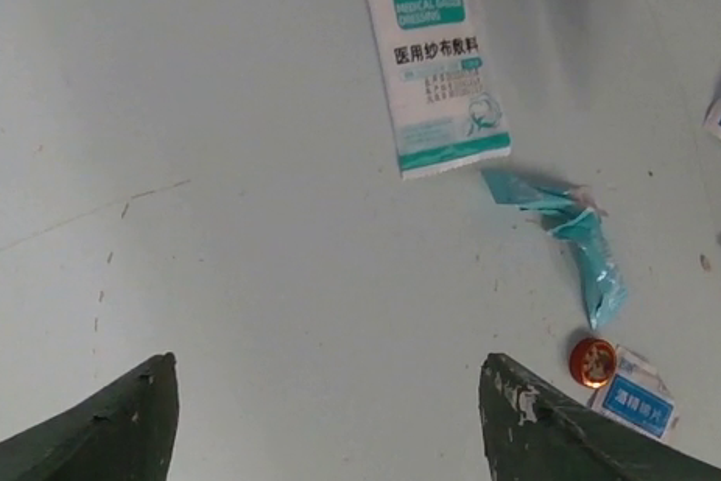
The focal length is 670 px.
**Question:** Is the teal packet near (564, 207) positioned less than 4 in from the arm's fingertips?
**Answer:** Nope.

